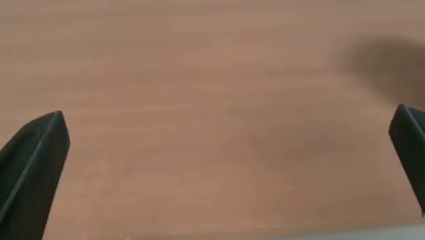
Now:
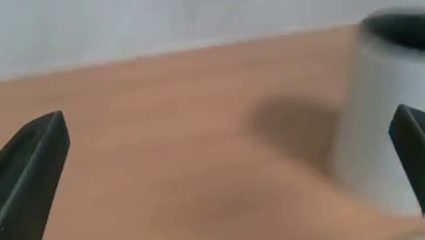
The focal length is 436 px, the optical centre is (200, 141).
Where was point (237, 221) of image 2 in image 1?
[319, 161]
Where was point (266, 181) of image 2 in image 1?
[359, 123]
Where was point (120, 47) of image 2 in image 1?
out of view
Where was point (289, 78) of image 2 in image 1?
[398, 19]
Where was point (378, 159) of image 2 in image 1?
out of view
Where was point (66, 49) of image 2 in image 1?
out of view
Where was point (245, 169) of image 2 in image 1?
[335, 107]
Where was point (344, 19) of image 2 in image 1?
out of view
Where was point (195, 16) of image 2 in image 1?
out of view
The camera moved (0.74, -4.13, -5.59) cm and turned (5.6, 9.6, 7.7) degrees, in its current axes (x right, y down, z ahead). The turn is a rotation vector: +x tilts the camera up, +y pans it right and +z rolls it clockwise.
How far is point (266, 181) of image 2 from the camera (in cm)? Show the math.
In image 1: (359, 123)
Lens distortion: small
Without the rotation = (359, 123) rotated by (-5.6, -9.6, -7.7) degrees = (279, 150)
Parallax in y = 150 - 181 = -31 px
Pixels from centre = 150 - 141 = 9 px
Depth = (focal length · move down - pixels from centre · move ahead) / parallax = (436 · (-4.13) - 9 · (-5.59)) / (-31) = (-1800.68 - (-50.31)) / (-31) = -1750.37 / (-31) = 56.5 cm
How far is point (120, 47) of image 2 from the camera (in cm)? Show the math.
In image 1: out of view, so can't triangulate
Estimated depth ≈ 90.4 cm
